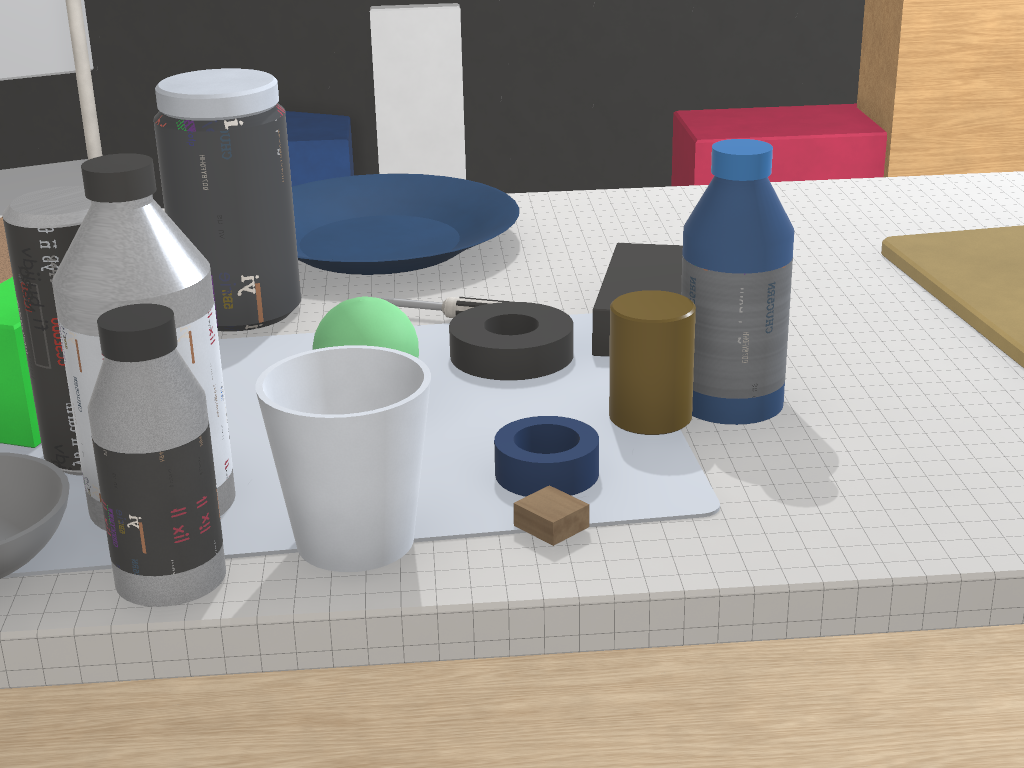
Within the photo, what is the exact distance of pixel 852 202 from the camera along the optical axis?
3.617 feet

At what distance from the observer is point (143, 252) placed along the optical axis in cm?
62.6

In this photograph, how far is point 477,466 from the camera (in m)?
0.72

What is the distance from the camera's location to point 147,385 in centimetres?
58.1

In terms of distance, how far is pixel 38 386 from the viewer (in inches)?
27.82

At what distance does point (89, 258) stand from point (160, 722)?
1508 mm

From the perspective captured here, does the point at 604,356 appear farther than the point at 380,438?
Yes

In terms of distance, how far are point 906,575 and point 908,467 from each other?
0.332ft

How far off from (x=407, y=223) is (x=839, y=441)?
426mm

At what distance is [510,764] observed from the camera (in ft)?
6.29

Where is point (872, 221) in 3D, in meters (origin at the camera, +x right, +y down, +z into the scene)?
(0.260, -0.117, 1.061)

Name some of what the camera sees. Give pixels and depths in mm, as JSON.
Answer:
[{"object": "bottle", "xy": [154, 462], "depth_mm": 588}]

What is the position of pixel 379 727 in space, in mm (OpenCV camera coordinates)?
(-179, 465, 1991)

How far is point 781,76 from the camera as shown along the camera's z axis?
321.4 cm

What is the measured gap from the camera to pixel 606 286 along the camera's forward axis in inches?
34.05

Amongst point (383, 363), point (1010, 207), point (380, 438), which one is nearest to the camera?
point (380, 438)

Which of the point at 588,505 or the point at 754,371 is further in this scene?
the point at 754,371

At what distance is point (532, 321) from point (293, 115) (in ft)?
9.63
